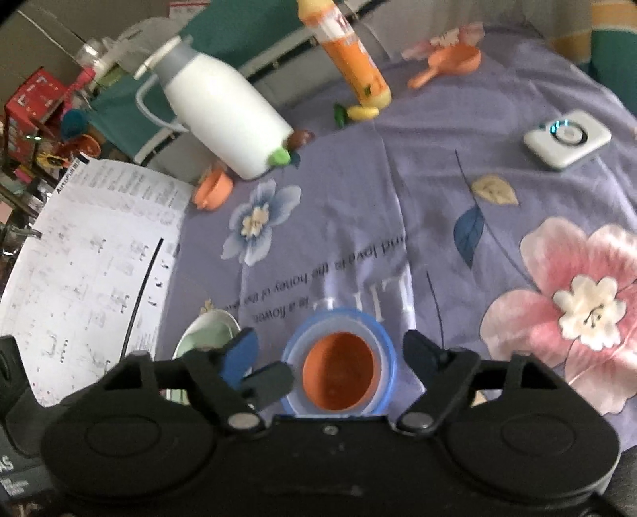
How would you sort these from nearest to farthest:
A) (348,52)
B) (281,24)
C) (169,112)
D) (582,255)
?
(582,255) → (348,52) → (281,24) → (169,112)

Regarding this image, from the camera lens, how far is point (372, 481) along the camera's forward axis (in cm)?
3.9

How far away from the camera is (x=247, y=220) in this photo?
485mm

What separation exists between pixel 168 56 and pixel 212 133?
0.17 meters

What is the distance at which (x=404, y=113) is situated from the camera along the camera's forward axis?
0.38 meters

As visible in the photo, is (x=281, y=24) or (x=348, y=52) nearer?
(x=348, y=52)

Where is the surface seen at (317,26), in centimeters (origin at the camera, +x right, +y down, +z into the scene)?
(-1.7, -32.9, 31.5)

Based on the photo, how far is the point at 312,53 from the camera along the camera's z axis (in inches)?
17.45

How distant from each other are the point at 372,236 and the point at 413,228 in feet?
0.16

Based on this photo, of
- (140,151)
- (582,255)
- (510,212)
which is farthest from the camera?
(140,151)

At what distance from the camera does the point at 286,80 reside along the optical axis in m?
0.50

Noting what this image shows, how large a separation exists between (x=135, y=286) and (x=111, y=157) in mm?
476

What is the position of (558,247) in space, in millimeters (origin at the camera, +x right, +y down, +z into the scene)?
(189, -12, 189)

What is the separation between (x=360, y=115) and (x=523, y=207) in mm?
306

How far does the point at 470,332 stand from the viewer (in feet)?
0.69

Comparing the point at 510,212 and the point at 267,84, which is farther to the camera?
the point at 267,84

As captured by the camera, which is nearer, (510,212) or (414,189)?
(510,212)

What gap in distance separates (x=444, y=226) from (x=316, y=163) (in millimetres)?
253

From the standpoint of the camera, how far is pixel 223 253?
48.3 cm

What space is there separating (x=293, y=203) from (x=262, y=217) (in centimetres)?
6.4

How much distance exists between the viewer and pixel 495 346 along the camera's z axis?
190 millimetres

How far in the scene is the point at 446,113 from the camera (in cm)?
33.7

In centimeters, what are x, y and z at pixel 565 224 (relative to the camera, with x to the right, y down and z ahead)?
(20.1, -3.1, 19.1)
